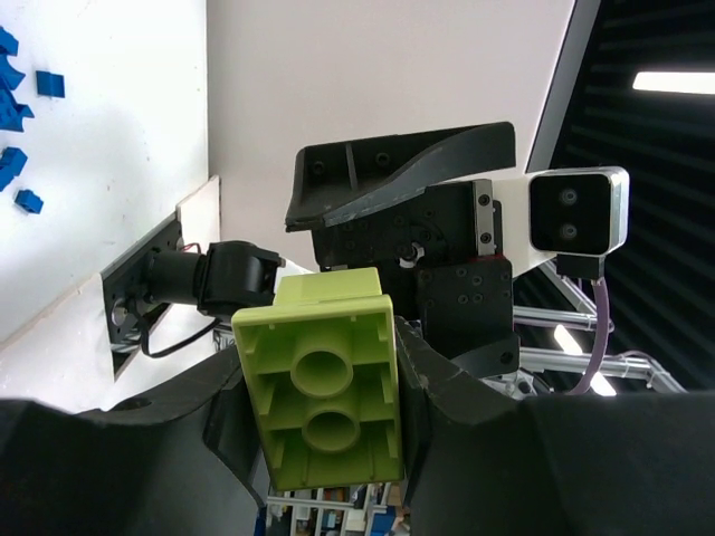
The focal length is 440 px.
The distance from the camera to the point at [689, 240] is two hundred twenty-seven centimetres.
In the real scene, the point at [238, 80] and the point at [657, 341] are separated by two hundred fifty-six centimetres, point to point.
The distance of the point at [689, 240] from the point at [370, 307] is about two hundred seventy-nine centimetres.
